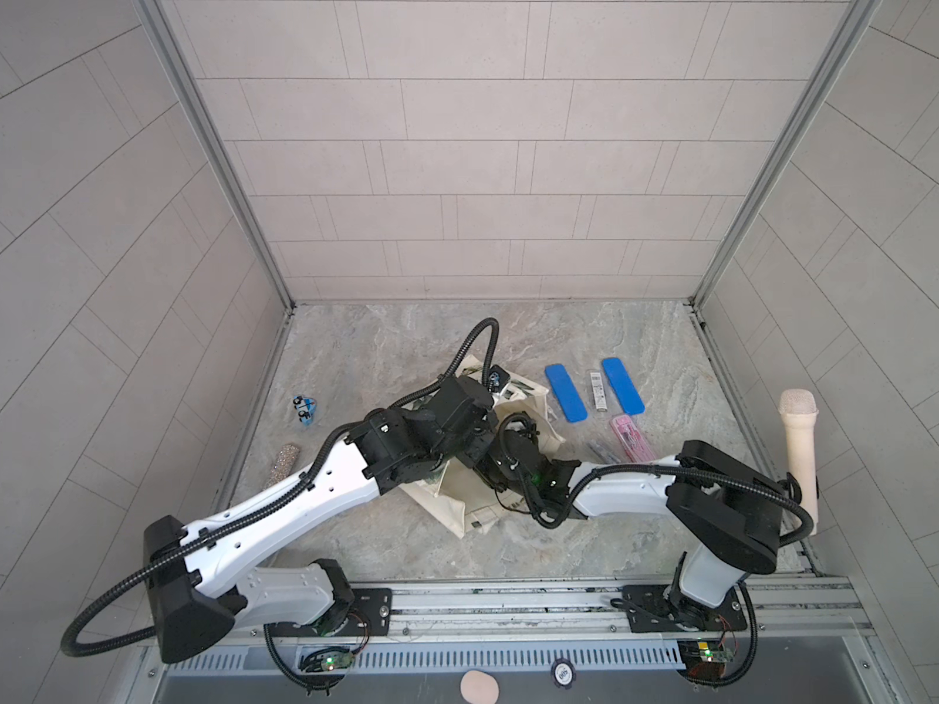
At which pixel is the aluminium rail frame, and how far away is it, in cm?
(391, 644), 70.4 cm
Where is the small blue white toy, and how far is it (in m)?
(307, 408), 0.970 m
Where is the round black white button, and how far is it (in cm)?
(562, 666), 68.5 cm
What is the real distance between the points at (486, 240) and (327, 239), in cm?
40.3
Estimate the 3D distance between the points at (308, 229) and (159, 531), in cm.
80.6
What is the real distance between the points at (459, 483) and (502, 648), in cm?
26.8
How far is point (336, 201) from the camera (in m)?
1.01
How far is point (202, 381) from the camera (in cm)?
84.2
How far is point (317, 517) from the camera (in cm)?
44.1
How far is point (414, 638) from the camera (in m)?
0.71
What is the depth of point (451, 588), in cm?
76.1
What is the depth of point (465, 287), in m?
1.21
